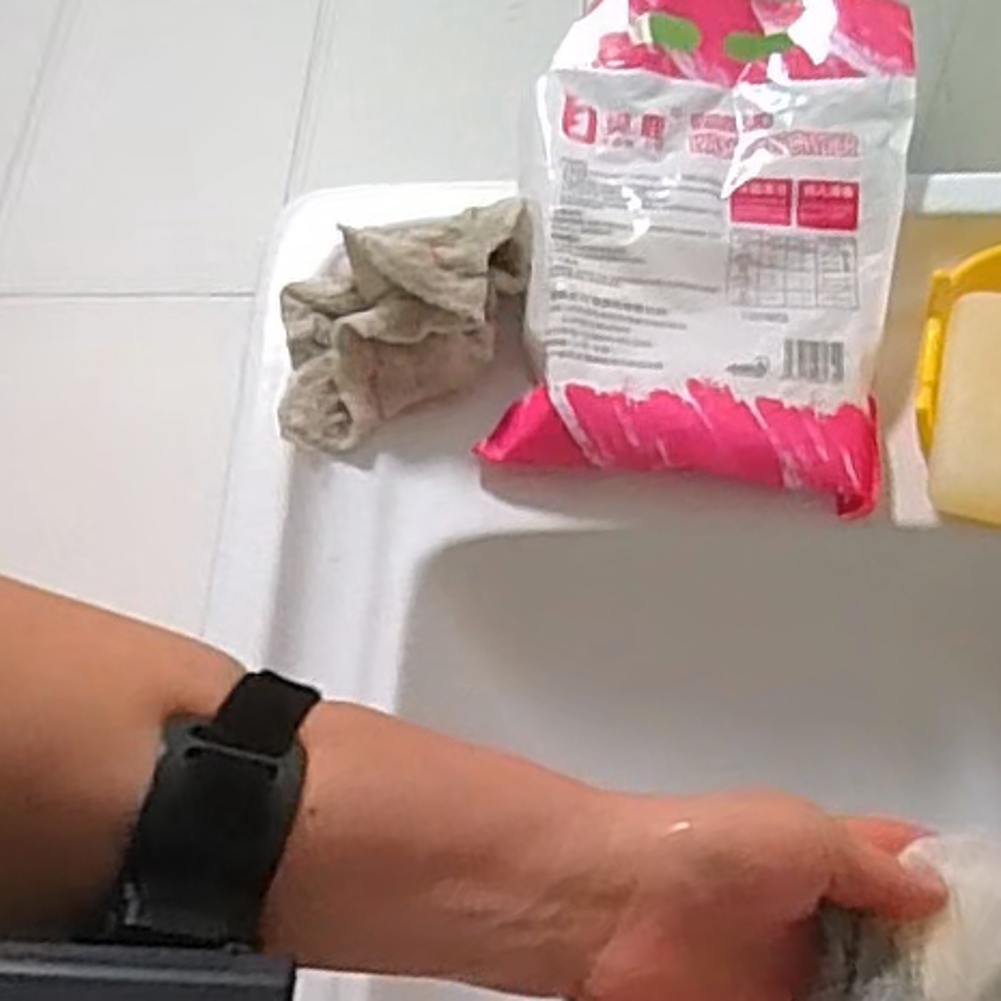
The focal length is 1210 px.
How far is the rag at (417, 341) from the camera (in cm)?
51.6
